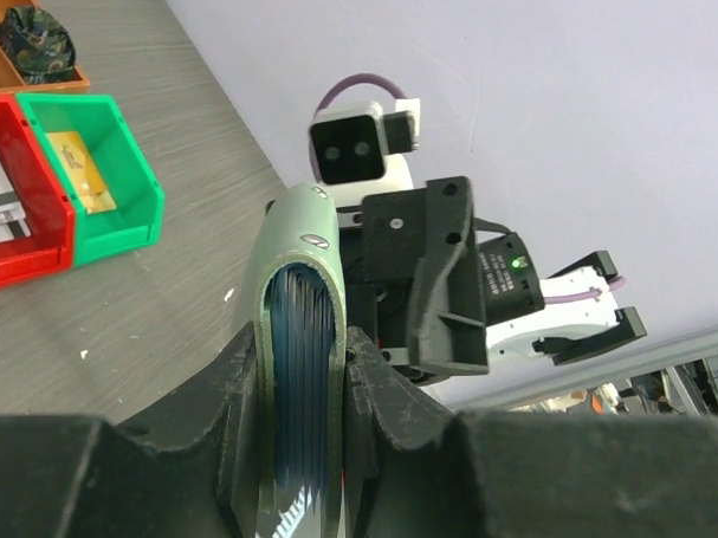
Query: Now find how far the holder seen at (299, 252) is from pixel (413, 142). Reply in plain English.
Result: From pixel (413, 142) to the holder seen at (299, 252) it is 211 mm.
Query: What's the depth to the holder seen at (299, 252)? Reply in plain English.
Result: In camera coordinates, the holder seen at (299, 252) has a depth of 114 mm.
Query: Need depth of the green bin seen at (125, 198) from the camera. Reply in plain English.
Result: The green bin seen at (125, 198) has a depth from the camera of 602 mm.
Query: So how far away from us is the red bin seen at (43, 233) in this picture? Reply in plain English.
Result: The distance from the camera to the red bin seen at (43, 233) is 500 mm.
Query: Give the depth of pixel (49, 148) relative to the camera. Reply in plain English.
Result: The camera is separated from pixel (49, 148) by 488 mm.
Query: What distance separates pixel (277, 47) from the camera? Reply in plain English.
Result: Pixel (277, 47) appears at a camera distance of 873 mm.
